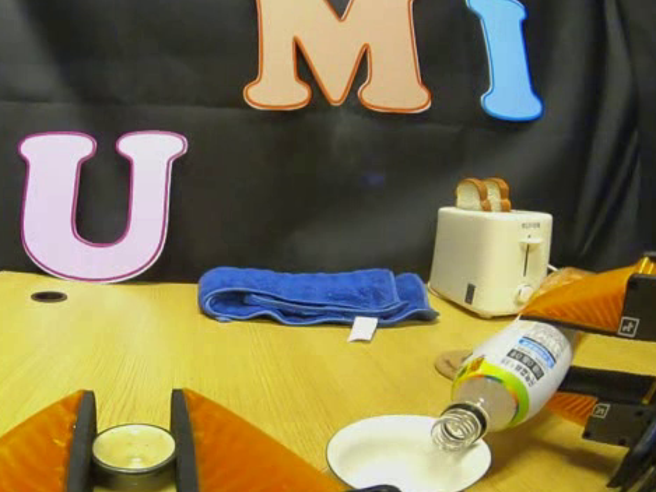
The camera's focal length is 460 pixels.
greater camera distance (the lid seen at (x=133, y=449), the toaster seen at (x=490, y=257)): The toaster.
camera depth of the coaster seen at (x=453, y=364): 44 cm.
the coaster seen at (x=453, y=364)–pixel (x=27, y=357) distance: 41 cm.
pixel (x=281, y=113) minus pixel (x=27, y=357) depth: 38 cm.
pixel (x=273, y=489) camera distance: 10 cm.
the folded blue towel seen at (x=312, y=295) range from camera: 61 cm.
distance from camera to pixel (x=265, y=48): 68 cm.
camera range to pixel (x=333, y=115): 73 cm.
